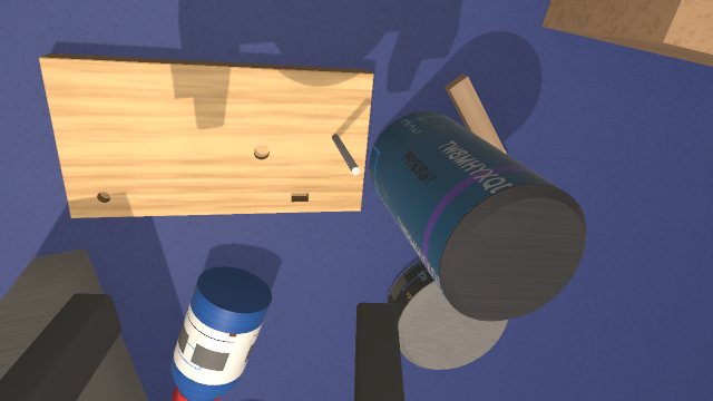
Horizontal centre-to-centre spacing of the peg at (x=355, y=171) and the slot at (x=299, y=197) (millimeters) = 42 millimetres
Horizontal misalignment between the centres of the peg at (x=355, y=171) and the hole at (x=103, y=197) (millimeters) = 129 millimetres
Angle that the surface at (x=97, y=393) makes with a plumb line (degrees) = 0 deg
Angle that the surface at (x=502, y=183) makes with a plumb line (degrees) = 1 deg
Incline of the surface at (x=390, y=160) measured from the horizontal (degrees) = 90 deg
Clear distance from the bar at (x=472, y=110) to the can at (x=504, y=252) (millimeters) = 4 millimetres
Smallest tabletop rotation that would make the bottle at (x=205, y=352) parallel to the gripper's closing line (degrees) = 69 deg
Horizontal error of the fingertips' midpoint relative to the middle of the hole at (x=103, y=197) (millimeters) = 71 millimetres
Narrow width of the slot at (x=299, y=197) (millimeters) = 6 millimetres
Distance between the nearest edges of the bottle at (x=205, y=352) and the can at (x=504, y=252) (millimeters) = 91 millimetres
